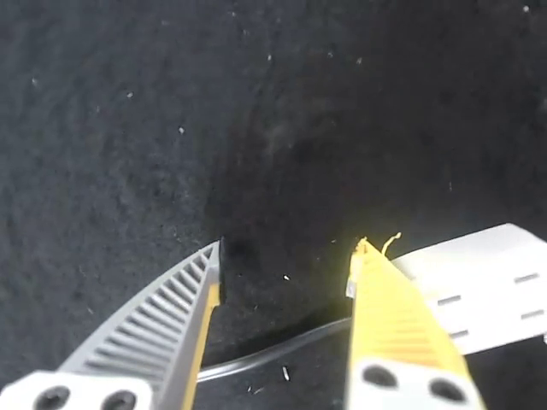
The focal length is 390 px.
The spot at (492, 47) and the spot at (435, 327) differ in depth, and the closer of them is the spot at (435, 327).
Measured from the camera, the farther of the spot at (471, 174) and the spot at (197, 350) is the spot at (471, 174).
